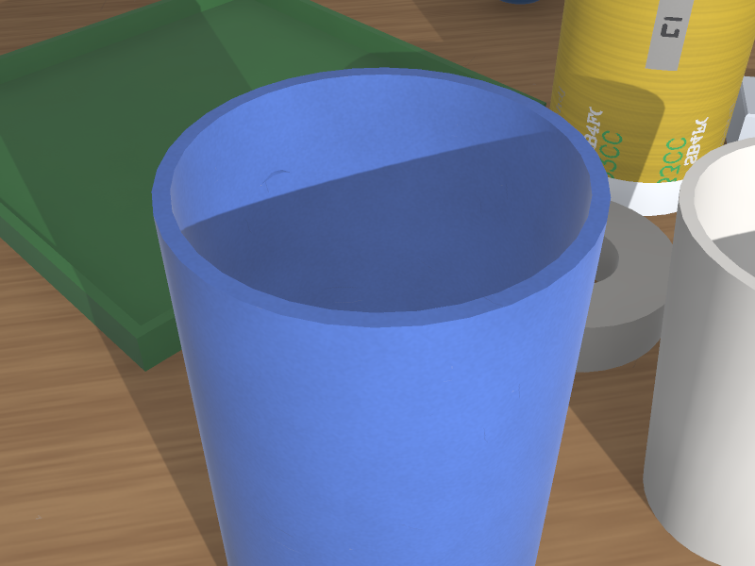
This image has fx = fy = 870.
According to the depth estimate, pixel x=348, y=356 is 12.3cm from the camera.
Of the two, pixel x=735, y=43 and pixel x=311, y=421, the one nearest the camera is pixel x=311, y=421.
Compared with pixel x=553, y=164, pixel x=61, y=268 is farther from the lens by 12.2cm.
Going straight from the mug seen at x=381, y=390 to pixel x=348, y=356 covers 0.8cm.
